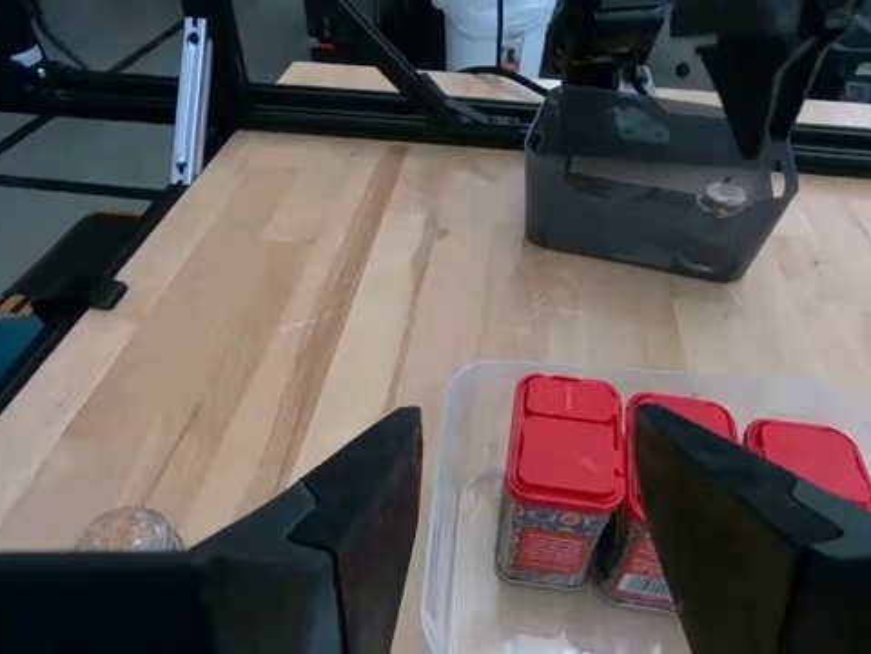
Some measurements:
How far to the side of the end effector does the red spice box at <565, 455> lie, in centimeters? 2.9 cm to the right
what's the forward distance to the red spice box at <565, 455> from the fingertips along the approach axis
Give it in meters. 0.111 m
